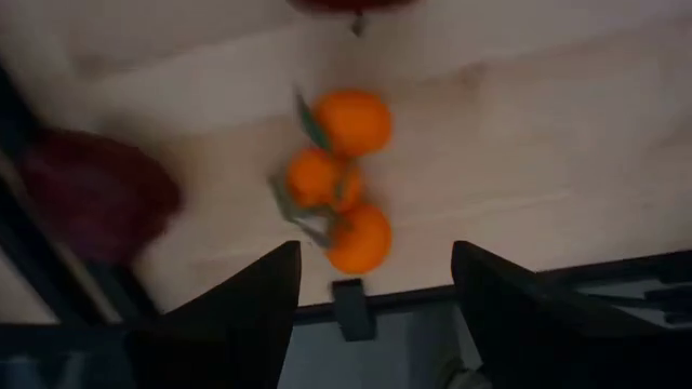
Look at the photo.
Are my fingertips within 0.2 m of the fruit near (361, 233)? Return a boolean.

True

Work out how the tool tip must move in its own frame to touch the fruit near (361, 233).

Left by 0.002 m; down by 0.037 m; forward by 0.093 m

